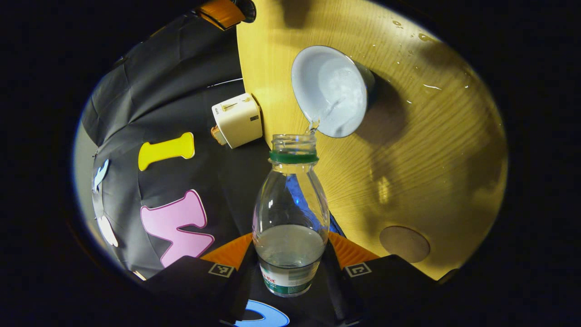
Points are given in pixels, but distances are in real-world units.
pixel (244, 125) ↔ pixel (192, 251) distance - 50.1 cm
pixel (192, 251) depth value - 29.5 cm
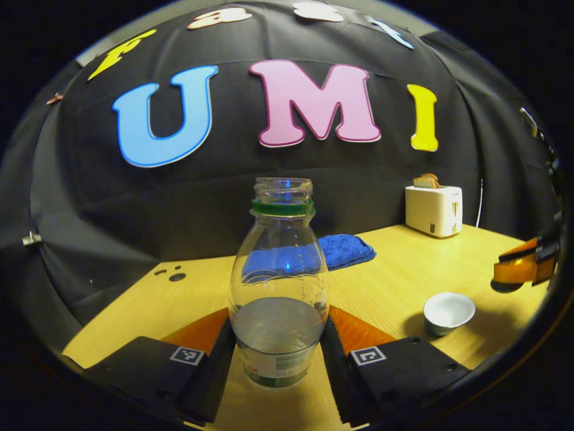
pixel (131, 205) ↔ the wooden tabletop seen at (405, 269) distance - 74.2 cm
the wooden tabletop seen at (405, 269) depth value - 35.2 cm
